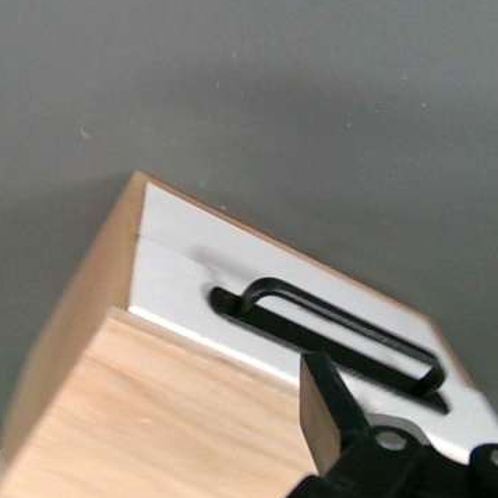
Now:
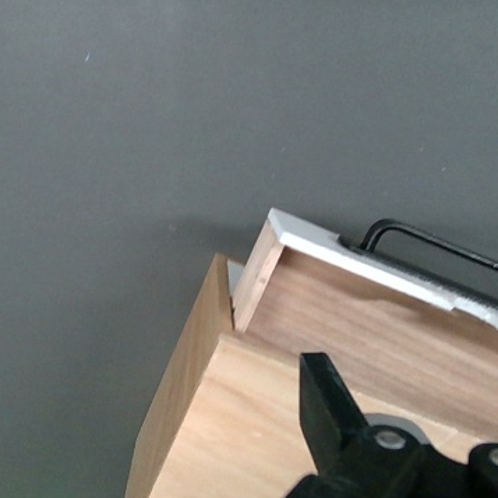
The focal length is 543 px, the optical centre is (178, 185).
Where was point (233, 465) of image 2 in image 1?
[114, 447]
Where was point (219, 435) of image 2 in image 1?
[99, 417]
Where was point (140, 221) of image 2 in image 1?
[43, 121]
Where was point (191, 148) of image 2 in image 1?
[116, 36]
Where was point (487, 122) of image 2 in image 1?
[489, 53]
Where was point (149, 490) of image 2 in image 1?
[13, 461]
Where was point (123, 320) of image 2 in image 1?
[17, 233]
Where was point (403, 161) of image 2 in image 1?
[378, 88]
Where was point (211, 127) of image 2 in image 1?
[145, 11]
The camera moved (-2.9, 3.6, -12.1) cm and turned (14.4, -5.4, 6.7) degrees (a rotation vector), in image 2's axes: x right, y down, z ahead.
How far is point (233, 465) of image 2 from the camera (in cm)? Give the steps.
Match in image 1: (114, 447)
Lens distortion: small
With the camera's turn undone = (114, 447) rotated by (-14.4, 5.4, -6.7) degrees = (204, 645)
Disparity in y = 645 - 465 = 180 px
Pixels from centre = 645 - 185 = 460 px
Depth = (focal length * move down - pixels from centre * move ahead) / disparity = (543 * 3.6 - 460 * (-12.1)) / 180 = (1954.8 - (-5566)) / 180 = 7520.8 / 180 = 41.8 cm
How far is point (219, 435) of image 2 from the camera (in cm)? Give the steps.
Match in image 1: (99, 417)
Lens distortion: small
With the camera's turn undone = (99, 417) rotated by (-14.4, 5.4, -6.7) degrees = (183, 605)
Disparity in y = 605 - 435 = 170 px
Pixels from centre = 605 - 185 = 420 px
Depth = (focal length * move down - pixels from centre * move ahead) / disparity = (543 * 3.6 - 420 * (-12.1)) / 170 = (1954.8 - (-5082)) / 170 = 7036.8 / 170 = 41.4 cm
